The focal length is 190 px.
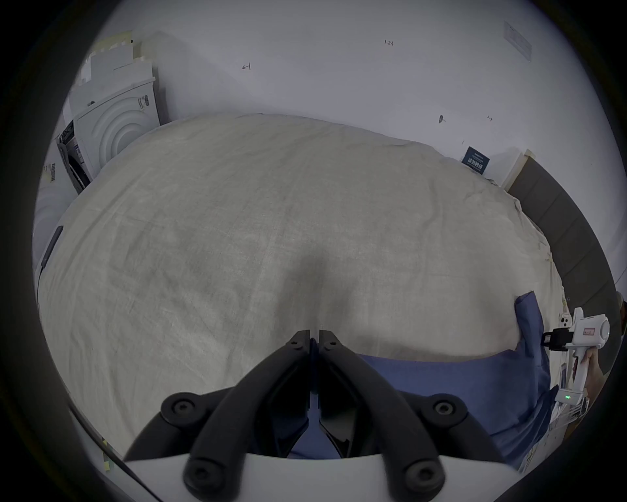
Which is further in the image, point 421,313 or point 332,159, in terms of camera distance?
point 332,159

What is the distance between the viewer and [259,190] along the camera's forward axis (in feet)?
1.02

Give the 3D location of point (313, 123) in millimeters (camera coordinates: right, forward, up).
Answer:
(-2, 642, 526)

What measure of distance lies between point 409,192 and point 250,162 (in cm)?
36.8

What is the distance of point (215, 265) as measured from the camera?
215mm

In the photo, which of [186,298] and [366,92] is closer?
[186,298]

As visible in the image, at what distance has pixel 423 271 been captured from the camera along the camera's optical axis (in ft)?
0.81

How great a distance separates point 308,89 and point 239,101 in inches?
15.02

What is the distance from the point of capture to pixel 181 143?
0.45 metres

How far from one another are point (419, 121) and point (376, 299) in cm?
93.0

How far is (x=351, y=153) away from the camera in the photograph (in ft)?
1.52

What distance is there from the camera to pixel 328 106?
711mm

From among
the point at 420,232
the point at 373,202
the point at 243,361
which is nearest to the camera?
the point at 243,361

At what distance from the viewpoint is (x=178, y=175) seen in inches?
12.87

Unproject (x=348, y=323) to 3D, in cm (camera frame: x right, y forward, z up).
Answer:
(3.9, 19.6, -8.0)

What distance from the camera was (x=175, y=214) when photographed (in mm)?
258

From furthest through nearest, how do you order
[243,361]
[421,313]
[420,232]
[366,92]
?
[366,92], [420,232], [421,313], [243,361]

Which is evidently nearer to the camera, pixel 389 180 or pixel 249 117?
pixel 389 180

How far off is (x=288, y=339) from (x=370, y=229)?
0.20 meters

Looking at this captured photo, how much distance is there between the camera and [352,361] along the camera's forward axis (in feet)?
0.24

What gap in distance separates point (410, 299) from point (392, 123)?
0.88 meters

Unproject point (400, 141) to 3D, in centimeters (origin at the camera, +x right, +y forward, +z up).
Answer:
(37.6, 65.8, 47.9)

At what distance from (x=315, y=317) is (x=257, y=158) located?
0.38 m
